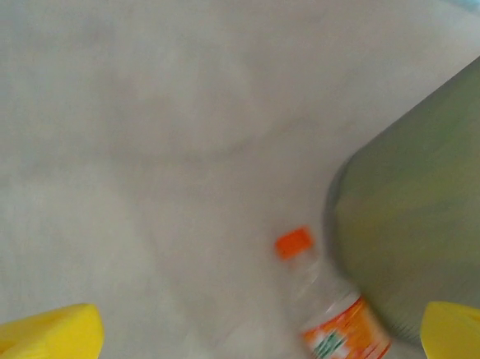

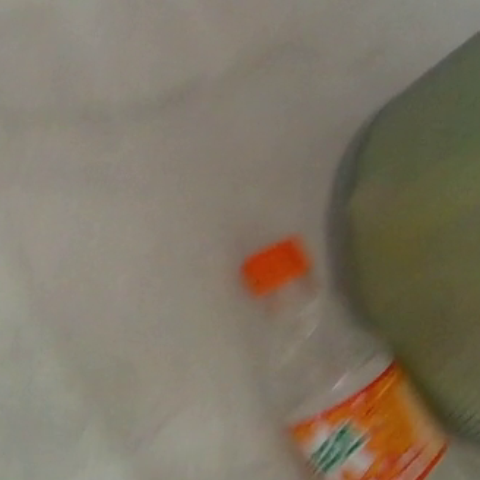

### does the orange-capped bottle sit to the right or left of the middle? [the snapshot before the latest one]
Right.

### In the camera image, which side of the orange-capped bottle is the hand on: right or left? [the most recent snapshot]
Left.

